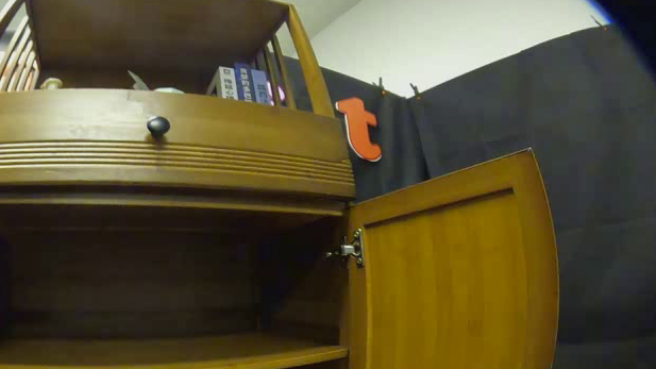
Q: The wooden shoe cabinet at (141, 171): less than 70 centimeters from camera?
(A) No
(B) Yes
A: (B)
Q: Distance, the dark knob at (157, 126) to the wooden shoe cabinet at (141, 171)?
(A) 19.8 centimeters
(B) 13.4 centimeters
(C) 6.1 centimeters
(D) 9.0 centimeters
A: (C)
Q: which one closer to camera, the point at (1, 167) or the point at (287, 102)?
(A) the point at (1, 167)
(B) the point at (287, 102)
A: (A)
Q: Is the camera more than 53 centimeters away from the dark knob at (157, 126)?
(A) No
(B) Yes
A: (A)
Q: whats closer to the camera the point at (394, 173) or the point at (10, 316)
(A) the point at (10, 316)
(B) the point at (394, 173)
A: (A)
Q: depth from camera for the point at (432, 272)
(A) 34.5 centimeters
(B) 64.2 centimeters
A: (A)
Q: The point at (1, 167) and the point at (432, 272): distance?
(A) 68.1 centimeters
(B) 46.6 centimeters
A: (B)
Q: Report the depth value at the point at (353, 38).
(A) 350.4 centimeters
(B) 186.1 centimeters
A: (B)
